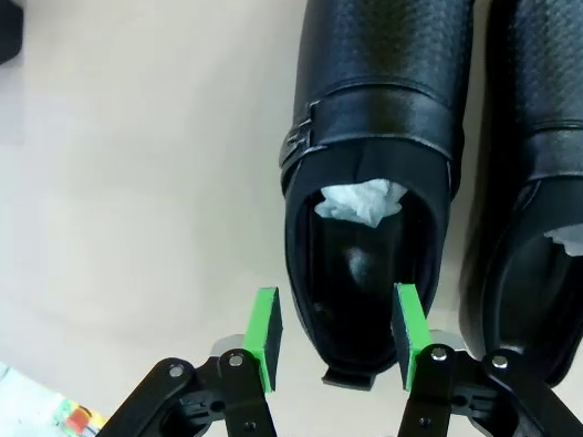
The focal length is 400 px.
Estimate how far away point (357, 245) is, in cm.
21.3
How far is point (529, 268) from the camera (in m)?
0.211
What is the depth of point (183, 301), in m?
0.299
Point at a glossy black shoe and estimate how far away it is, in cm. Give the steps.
Position in the image: (387, 45)
Endpoints: (285, 142), (459, 159)
Size in the image = sqrt((459 - 285)^2 + (159 - 142)^2) = 175 px
Actual size ≈ 7.4 cm
Depth = focal length * actual size / size in the image = 400 * 7.4 / 175 = 16.9 cm
